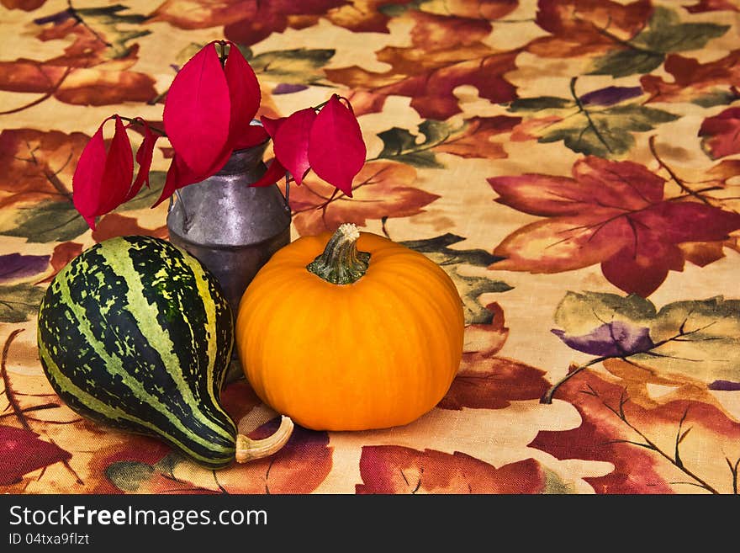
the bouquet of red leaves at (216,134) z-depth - 694mm
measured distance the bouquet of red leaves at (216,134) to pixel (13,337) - 191mm
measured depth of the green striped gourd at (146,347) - 693mm
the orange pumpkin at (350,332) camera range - 703mm
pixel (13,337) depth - 815mm
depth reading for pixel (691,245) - 902mm
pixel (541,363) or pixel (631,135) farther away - pixel (631,135)
